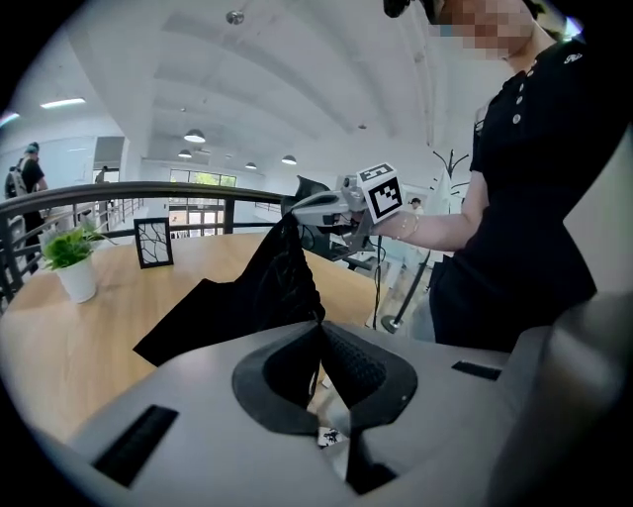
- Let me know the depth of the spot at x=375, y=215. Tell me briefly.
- 22.7 centimetres.
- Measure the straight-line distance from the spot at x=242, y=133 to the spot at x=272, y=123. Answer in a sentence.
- The distance is about 106.0 centimetres.
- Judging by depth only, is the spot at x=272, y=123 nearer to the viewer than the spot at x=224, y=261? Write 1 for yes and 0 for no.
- 0
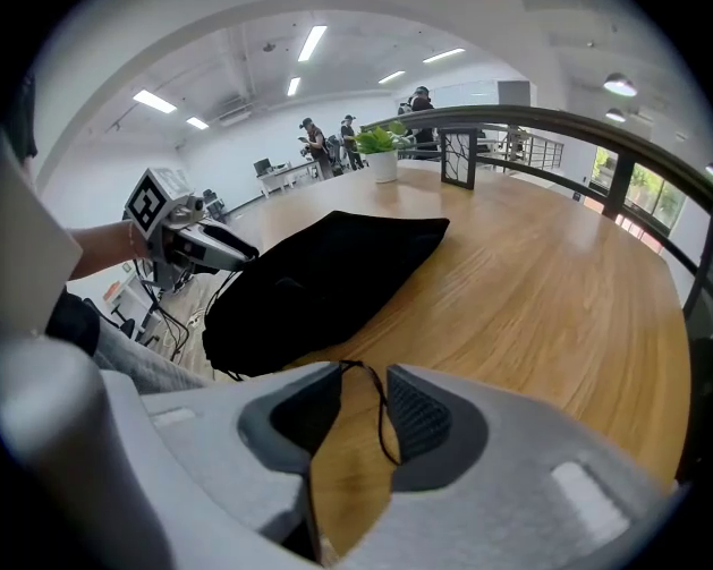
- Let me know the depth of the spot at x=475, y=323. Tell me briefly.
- 13.8 centimetres.
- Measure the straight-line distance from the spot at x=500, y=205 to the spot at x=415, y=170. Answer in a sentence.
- The distance is about 41.9 centimetres.
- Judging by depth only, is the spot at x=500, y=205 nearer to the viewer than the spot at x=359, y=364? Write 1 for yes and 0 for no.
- 0
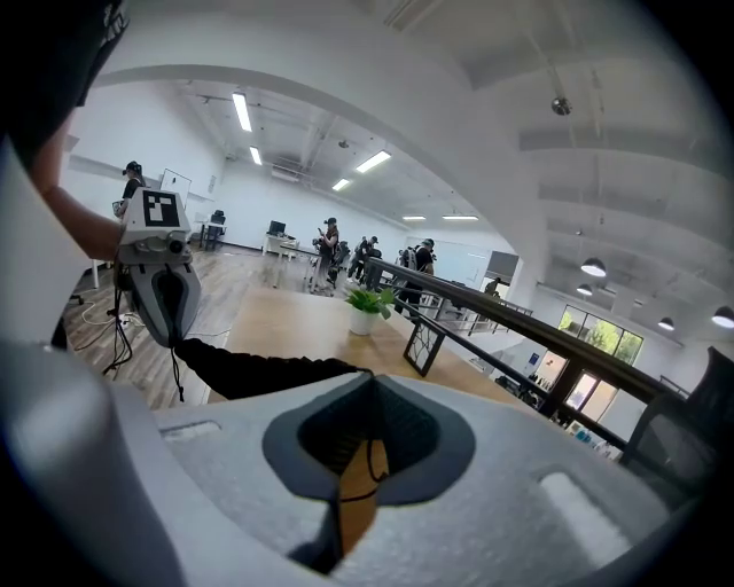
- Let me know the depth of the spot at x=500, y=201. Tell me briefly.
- 222.3 centimetres.
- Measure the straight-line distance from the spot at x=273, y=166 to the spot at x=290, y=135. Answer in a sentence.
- The distance is about 168.0 centimetres.
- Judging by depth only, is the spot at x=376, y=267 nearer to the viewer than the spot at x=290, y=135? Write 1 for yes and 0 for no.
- 1
